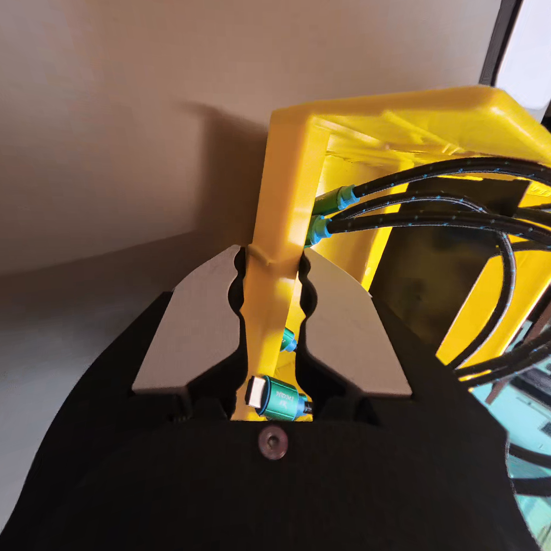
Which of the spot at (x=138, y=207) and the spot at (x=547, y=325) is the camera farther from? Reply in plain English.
The spot at (x=547, y=325) is the more distant one.
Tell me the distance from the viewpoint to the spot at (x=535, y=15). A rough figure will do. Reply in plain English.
Close to 21 centimetres.
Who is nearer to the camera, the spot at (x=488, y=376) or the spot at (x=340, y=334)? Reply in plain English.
The spot at (x=340, y=334) is nearer the lens.
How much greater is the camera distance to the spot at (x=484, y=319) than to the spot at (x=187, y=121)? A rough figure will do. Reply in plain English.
17 centimetres, approximately.
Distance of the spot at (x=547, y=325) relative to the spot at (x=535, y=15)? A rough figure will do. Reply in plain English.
160 centimetres
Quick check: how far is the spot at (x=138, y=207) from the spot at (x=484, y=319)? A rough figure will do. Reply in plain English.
About 35 centimetres.
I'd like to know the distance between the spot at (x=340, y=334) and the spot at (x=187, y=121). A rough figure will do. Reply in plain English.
Roughly 11 centimetres.
